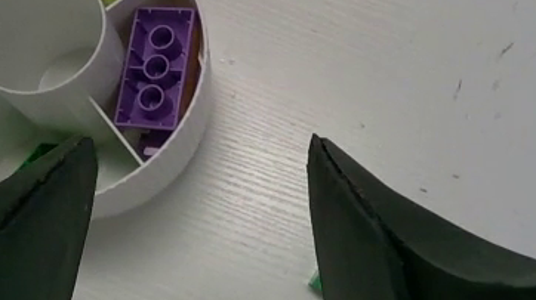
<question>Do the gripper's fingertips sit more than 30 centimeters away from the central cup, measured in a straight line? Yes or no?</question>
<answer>No</answer>
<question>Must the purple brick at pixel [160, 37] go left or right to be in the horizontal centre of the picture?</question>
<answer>Right</answer>
